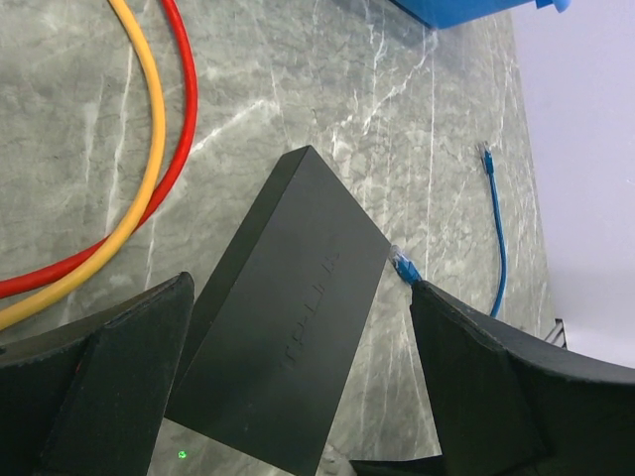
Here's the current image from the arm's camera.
| the spot at 352,129 depth from viewpoint | 30.4 centimetres |
| 3D dist the spot at 178,60 to the spot at 315,289 | 14.0 centimetres |
| closest to lens, the spot at 59,136 or the spot at 263,148 | the spot at 59,136 |
| the spot at 315,289 farther than the spot at 532,410 by | 15.3 centimetres |
| farther item, the spot at 178,60 vs the spot at 27,182 | the spot at 178,60 |
| estimated 3D distance, the spot at 352,129 to the spot at 263,148 | 9.7 centimetres |
